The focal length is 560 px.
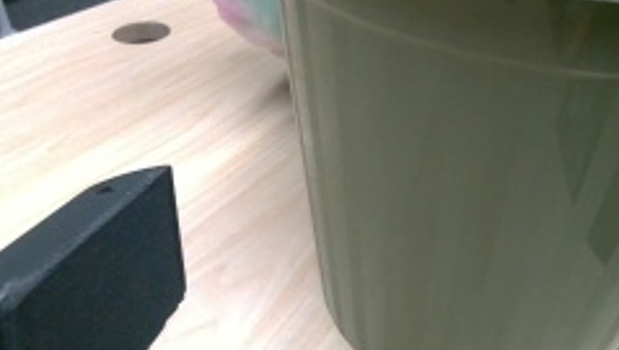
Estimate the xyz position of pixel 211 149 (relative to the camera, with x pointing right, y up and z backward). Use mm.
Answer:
(-64, 18, -395)

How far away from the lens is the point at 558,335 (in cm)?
19.6

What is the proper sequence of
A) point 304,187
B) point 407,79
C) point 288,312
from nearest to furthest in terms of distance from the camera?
point 407,79 → point 288,312 → point 304,187

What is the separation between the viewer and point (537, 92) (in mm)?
132

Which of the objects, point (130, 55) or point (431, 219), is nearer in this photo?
point (431, 219)

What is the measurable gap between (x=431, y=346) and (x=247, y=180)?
0.183m

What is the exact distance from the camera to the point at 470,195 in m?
0.162

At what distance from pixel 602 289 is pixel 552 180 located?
0.187ft

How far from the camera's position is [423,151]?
16.0cm

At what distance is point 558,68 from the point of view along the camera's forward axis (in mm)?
126

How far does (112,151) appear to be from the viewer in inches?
15.60

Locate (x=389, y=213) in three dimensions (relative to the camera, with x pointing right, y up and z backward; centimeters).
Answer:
(2.7, -1.3, -18.6)

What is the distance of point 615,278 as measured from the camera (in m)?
0.175

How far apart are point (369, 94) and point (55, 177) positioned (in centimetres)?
27.4

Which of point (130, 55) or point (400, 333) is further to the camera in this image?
point (130, 55)

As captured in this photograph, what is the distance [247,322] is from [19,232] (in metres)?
0.146

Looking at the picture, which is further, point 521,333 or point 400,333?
point 400,333

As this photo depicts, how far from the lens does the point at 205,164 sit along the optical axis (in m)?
0.381

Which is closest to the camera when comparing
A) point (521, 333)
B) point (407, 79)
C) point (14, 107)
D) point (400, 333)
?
point (407, 79)

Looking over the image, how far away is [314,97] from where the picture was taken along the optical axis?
187 millimetres

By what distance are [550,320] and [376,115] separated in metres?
0.098

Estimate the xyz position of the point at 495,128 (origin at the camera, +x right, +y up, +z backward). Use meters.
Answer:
(0.049, 0.012, -0.143)

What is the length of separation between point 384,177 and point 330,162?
0.087 feet
